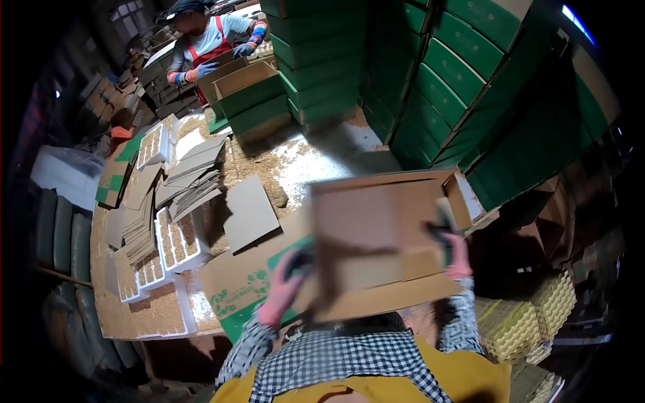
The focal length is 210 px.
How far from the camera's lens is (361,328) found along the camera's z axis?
42.8 centimetres

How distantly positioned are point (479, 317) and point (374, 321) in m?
0.90

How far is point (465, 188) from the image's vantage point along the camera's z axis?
757 mm

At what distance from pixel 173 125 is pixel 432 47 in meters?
1.26

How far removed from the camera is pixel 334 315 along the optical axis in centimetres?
35.9

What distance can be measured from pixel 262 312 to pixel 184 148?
95.0cm

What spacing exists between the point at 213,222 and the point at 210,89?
0.60 metres

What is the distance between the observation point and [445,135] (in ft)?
1.52

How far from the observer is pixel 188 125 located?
2.978ft

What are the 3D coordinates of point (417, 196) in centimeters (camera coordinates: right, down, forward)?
(17.4, -2.1, 35.9)

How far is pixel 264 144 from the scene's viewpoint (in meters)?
0.83

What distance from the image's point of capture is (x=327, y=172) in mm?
783

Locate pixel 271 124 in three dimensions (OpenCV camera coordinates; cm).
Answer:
(-22.2, -34.7, 79.2)

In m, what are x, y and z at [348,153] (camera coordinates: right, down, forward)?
(0.098, -0.221, 0.816)

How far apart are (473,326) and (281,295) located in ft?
1.31

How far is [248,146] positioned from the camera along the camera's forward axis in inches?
32.18

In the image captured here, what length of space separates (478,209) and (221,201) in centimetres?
103.0

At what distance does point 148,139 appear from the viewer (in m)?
0.73
